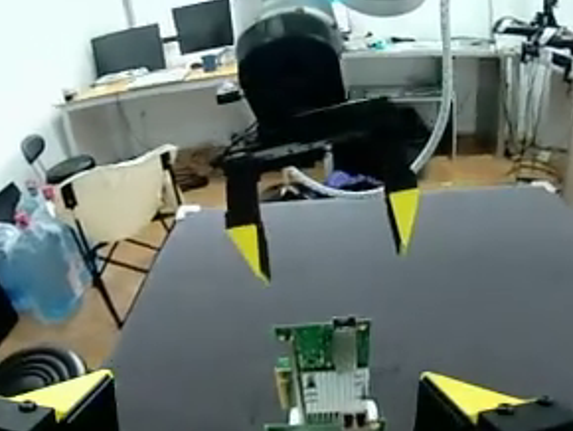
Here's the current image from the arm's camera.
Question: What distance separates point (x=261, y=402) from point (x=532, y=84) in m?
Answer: 2.542 metres

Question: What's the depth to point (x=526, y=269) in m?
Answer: 0.493 metres

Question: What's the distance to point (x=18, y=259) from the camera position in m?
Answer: 1.520 metres

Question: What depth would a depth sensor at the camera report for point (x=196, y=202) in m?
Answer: 2.635 metres

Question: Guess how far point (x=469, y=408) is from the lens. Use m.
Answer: 0.087 metres

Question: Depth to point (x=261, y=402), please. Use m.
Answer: 0.381 metres

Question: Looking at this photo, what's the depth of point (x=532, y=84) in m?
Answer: 2.143 metres

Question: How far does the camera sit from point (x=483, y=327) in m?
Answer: 0.424 metres

